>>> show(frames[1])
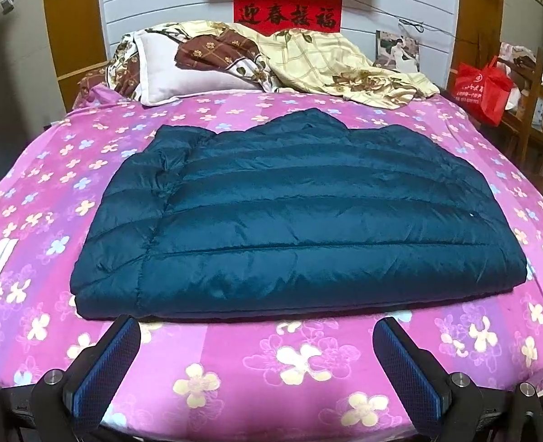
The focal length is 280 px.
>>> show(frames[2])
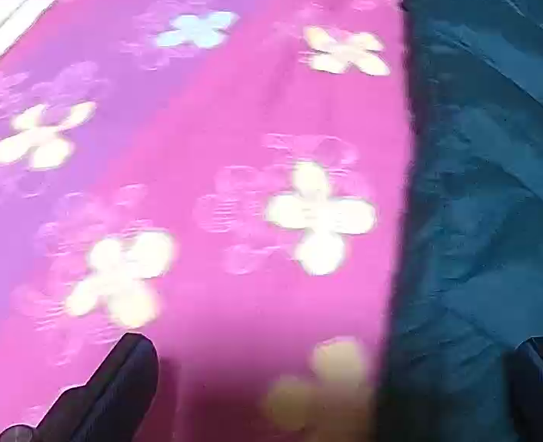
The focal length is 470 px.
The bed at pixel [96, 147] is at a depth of 187 mm.
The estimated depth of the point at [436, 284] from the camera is 126 mm.
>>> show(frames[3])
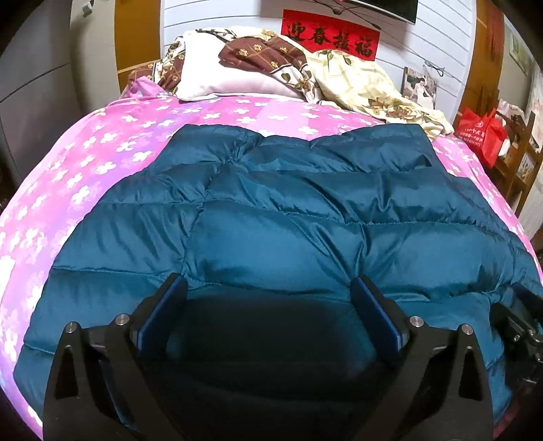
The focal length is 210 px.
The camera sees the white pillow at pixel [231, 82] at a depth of 519 mm.
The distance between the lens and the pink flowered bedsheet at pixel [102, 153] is 307 mm.
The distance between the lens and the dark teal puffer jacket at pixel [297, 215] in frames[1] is 254 mm.
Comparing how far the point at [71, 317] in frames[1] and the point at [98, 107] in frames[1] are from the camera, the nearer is the point at [71, 317] in frames[1].
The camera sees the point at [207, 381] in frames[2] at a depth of 134 mm.
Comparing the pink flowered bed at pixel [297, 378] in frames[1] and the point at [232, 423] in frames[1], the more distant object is the pink flowered bed at pixel [297, 378] in frames[1].
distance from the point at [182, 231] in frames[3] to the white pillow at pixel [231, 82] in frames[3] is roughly 586 mm
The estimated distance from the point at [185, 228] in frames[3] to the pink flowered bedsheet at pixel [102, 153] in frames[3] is 369 mm.
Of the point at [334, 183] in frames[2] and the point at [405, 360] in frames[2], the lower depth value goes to the point at [405, 360] in frames[2].
